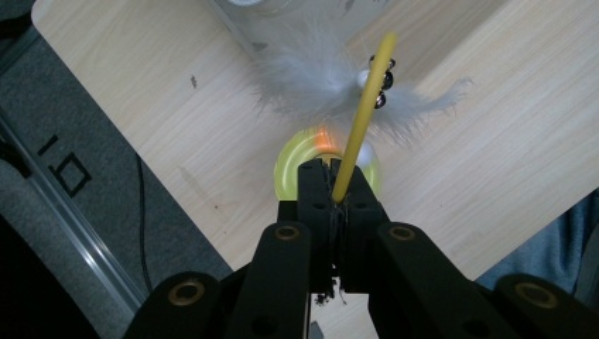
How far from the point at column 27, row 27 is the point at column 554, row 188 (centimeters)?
152.5
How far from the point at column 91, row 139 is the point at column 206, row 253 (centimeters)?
56.9
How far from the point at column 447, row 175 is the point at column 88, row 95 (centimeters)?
118.0
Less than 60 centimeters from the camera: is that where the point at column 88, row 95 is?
No
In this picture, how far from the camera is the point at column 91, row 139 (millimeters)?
1059
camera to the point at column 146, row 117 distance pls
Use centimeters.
37.5
